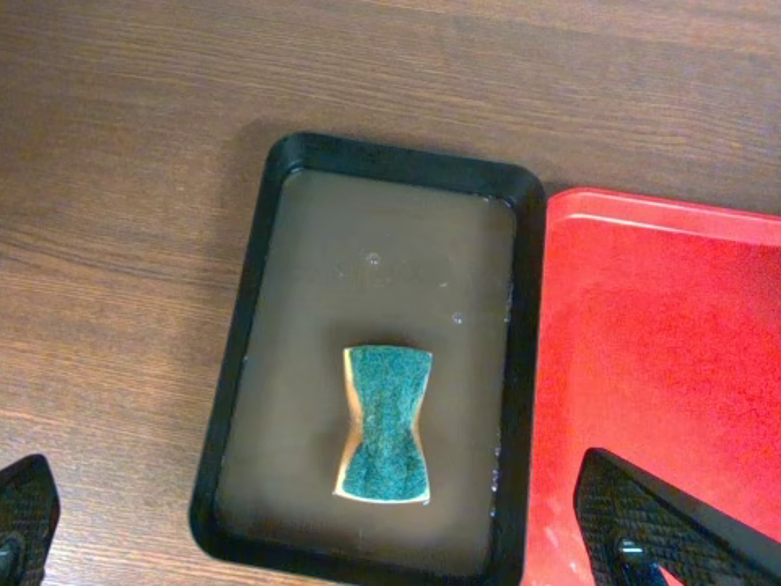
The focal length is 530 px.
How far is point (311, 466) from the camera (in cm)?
33.8
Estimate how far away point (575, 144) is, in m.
0.407
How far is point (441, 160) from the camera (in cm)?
36.5
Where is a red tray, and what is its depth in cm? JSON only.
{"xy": [689, 373], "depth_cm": 35.5}
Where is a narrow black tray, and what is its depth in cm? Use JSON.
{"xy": [306, 152], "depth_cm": 37.9}
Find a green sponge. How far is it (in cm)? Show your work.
Location: (381, 477)
Edges: (381, 502), (385, 347)
Apparent size = √((385 - 381)² + (502 - 347)²) = 155 px
Physical size ≈ 9.0 cm
Depth = focal length · physical size / apparent size = 530 · 9.0 / 155 = 30.8 cm
